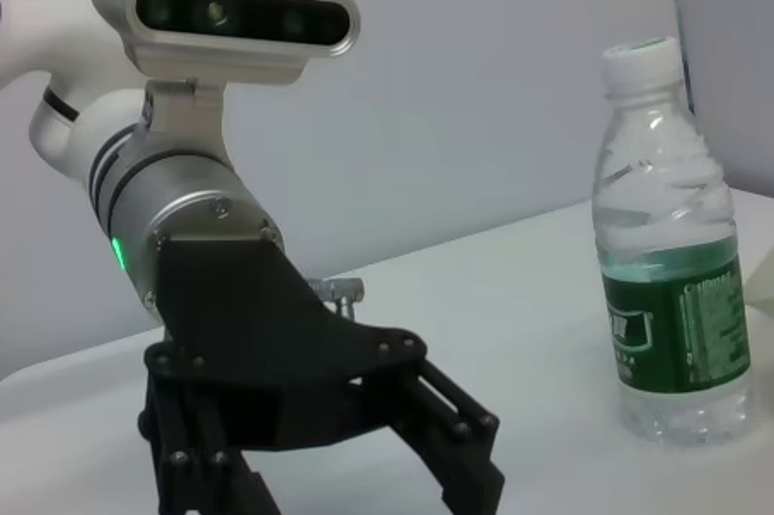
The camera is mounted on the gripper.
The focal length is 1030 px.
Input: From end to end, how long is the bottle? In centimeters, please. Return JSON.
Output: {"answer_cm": 17.6}
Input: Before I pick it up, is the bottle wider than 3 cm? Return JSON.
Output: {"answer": true}
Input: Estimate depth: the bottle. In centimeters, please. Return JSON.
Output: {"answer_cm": 43.1}
